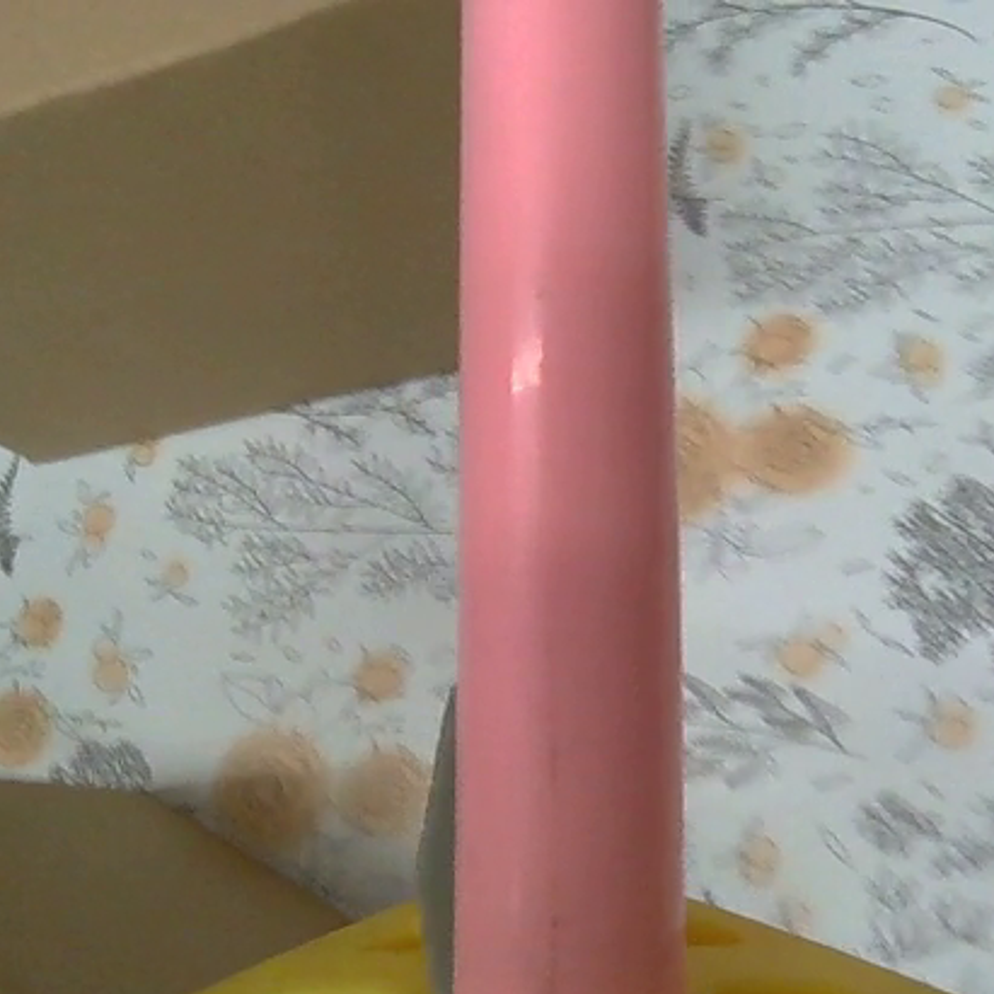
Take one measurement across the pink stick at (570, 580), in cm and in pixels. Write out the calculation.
Actual span ~ 1.3 cm
Opposite edges: (463, 580), (678, 580)
Span in pixels = 678 - 463 = 215 px
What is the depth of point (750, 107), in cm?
34.2
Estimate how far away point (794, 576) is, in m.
0.300
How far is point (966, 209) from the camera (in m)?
0.316
